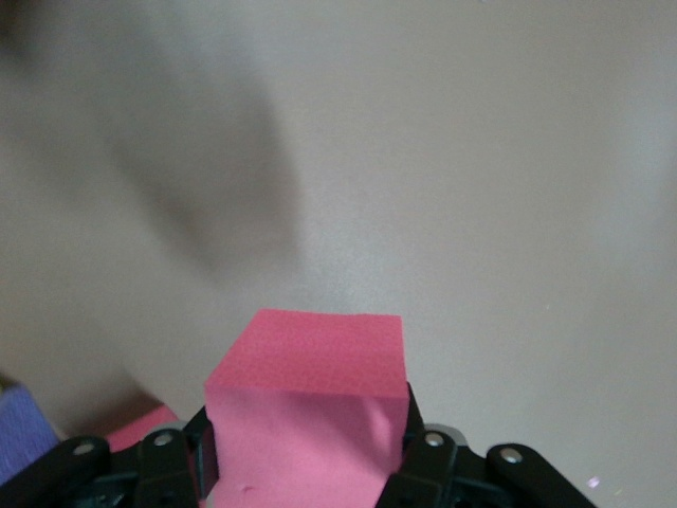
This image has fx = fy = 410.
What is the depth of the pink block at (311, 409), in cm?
12.3
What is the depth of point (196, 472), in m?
0.110
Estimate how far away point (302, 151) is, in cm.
25.1
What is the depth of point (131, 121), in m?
0.225
